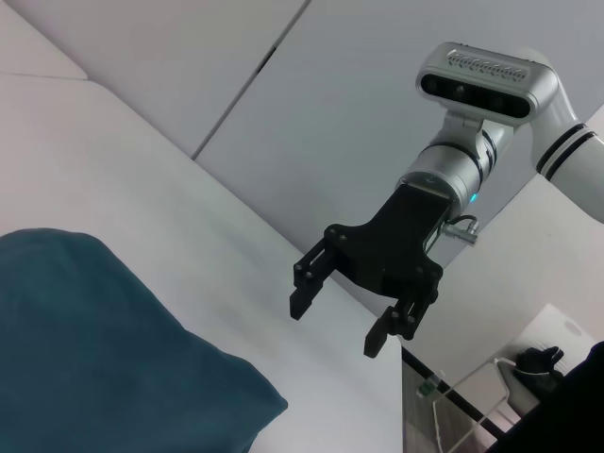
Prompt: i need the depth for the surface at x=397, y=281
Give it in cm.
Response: roughly 41.1 cm

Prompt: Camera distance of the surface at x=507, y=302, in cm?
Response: roughly 238.7 cm

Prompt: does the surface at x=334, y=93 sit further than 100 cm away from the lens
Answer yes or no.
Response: no

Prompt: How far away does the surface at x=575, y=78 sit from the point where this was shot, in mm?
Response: roughly 719 mm

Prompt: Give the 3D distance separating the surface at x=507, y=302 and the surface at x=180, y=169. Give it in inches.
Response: roughly 76.9 in

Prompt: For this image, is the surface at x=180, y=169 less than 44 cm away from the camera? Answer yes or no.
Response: no

